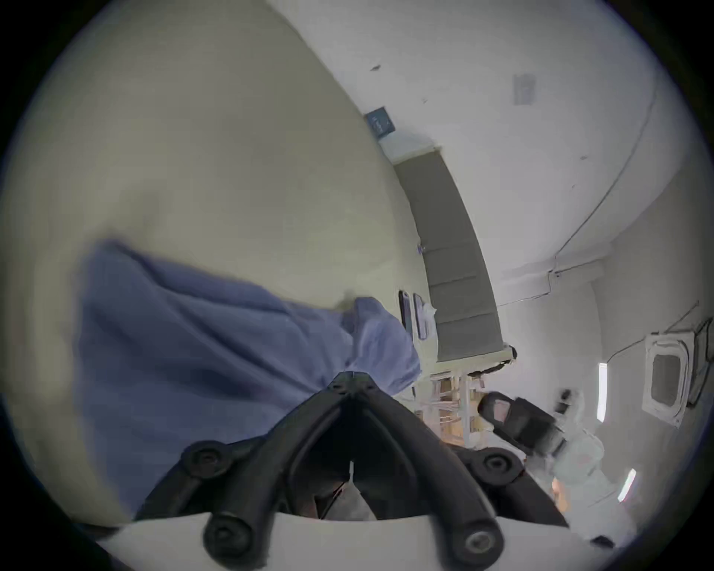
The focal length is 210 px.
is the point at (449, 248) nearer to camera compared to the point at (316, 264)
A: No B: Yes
A: No
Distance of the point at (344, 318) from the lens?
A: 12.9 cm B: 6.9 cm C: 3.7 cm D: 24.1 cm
D: 24.1 cm
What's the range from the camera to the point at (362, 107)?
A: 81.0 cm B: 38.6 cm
A: 81.0 cm
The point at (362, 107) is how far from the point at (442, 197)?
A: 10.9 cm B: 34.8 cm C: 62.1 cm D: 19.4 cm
C: 62.1 cm
